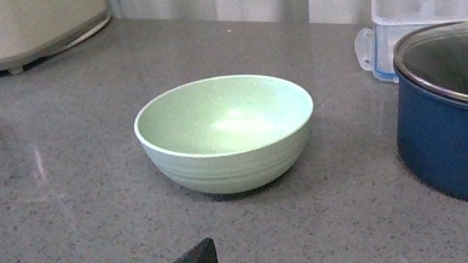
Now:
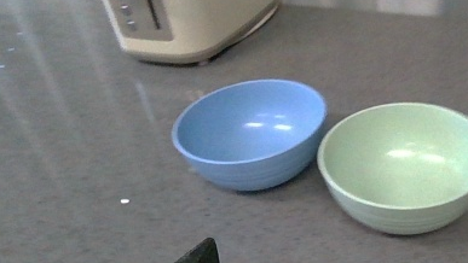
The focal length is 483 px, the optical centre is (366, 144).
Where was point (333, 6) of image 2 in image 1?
[171, 18]
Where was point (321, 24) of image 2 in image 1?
[157, 34]
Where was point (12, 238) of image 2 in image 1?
out of view
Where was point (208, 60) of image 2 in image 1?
[22, 69]
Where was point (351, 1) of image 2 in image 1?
[189, 12]
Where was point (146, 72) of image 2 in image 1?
out of view
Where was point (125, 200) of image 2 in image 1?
out of view
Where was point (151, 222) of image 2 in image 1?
out of view
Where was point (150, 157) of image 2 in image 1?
out of view
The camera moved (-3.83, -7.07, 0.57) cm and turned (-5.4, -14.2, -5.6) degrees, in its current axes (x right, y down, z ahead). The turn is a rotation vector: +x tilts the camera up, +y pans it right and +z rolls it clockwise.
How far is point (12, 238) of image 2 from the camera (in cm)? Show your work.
Same point in image 1: out of view, so can't triangulate
Depth: about 39.7 cm
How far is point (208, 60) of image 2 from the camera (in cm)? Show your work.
Same point in image 1: (22, 69)
Lens distortion: too large to triangulate
Depth: about 64.9 cm
